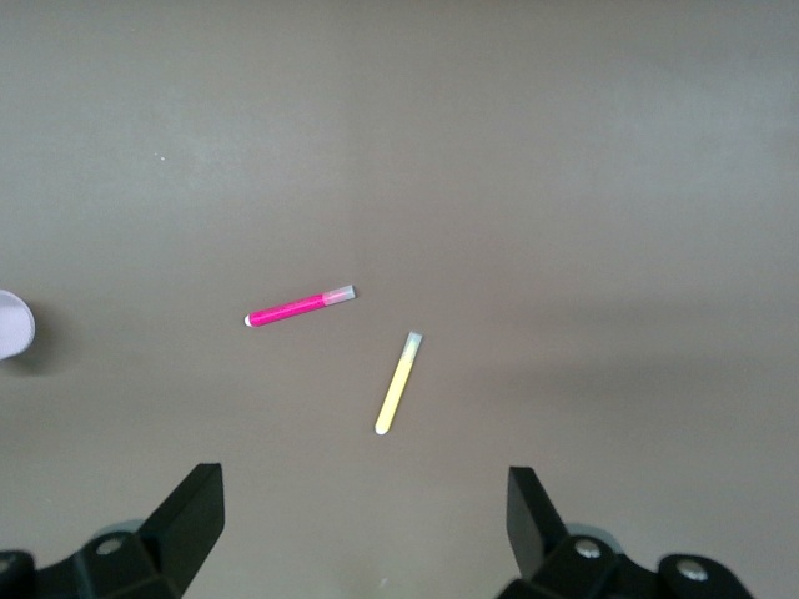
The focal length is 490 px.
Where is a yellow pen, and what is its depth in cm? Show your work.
Position in the image: (398, 383)
Edges: (379, 433), (416, 333)
Size in the image = √((416 − 379)² + (433 − 333)²) = 107 px
Physical size ≈ 13.3 cm
Distance = focal length × physical size ÷ size in the image = 490 × 13.3 ÷ 107 = 60.9 cm
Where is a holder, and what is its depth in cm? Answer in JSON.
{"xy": [13, 326], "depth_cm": 55.1}
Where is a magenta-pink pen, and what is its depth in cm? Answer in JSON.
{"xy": [300, 305], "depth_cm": 57.0}
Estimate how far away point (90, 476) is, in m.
0.616
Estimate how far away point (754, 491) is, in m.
0.610
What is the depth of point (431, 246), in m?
0.558
